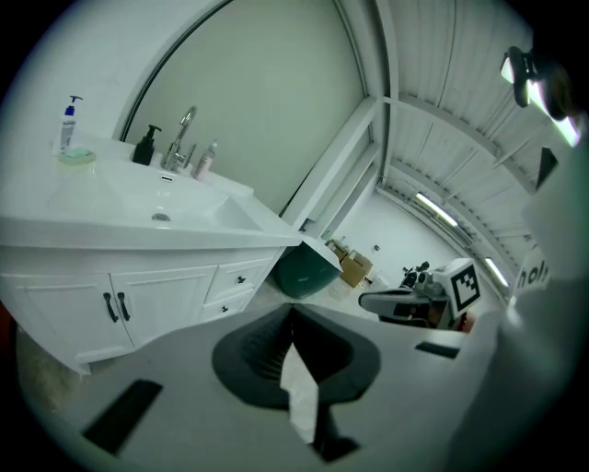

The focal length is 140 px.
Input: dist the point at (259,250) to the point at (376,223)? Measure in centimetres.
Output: 447.6 centimetres
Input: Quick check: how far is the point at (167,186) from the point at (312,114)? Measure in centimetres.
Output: 124.6 centimetres
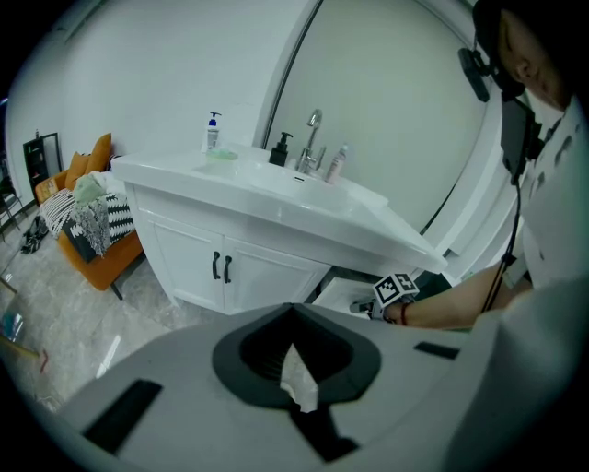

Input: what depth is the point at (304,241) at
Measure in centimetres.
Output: 31.3 centimetres
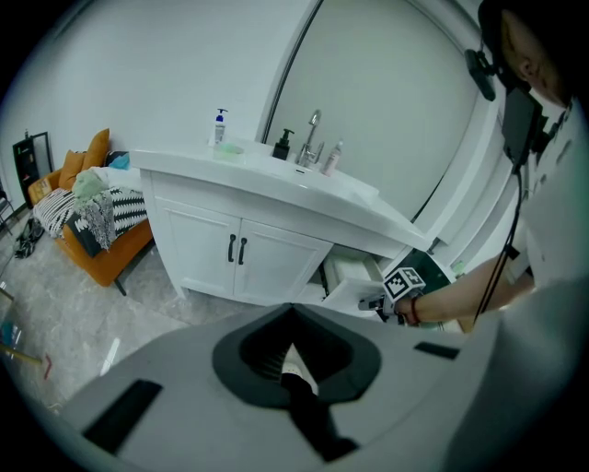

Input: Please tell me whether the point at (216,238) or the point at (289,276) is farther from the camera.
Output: the point at (289,276)
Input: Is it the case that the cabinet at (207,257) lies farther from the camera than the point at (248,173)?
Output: yes
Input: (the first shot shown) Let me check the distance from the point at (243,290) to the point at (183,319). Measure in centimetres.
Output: 29.9 centimetres
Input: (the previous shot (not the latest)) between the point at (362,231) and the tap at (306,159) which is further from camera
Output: the tap at (306,159)
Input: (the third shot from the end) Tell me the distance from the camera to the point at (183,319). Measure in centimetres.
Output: 41.1 centimetres
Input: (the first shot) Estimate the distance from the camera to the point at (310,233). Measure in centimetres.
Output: 263.2 centimetres
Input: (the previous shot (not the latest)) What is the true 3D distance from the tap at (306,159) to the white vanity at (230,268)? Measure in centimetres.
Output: 52.2 centimetres
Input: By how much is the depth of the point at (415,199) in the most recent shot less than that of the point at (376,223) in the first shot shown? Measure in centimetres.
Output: 295.5 centimetres
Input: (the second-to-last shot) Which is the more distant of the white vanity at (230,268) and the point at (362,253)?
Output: the white vanity at (230,268)
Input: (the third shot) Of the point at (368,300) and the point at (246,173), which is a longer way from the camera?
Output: the point at (368,300)
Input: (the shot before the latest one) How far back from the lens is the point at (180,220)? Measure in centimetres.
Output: 29.6 centimetres
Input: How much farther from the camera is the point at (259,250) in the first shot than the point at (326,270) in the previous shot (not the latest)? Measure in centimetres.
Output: 14.8 centimetres
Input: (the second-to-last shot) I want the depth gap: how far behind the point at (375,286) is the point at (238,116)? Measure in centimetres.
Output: 19.7 centimetres
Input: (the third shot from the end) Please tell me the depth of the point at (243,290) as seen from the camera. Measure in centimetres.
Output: 64.2 centimetres
